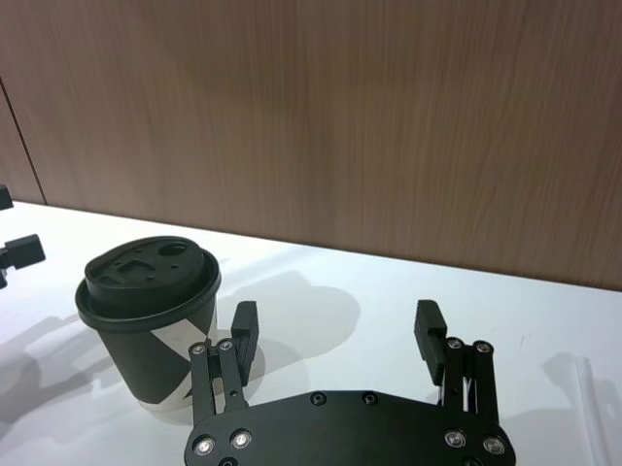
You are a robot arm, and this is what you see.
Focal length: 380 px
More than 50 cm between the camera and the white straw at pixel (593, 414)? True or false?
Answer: False
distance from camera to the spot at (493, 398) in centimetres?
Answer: 13.1 cm
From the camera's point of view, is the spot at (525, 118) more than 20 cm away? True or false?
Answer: True
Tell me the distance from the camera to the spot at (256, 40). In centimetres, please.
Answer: 38.6 cm
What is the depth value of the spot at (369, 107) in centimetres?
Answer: 38.1 cm
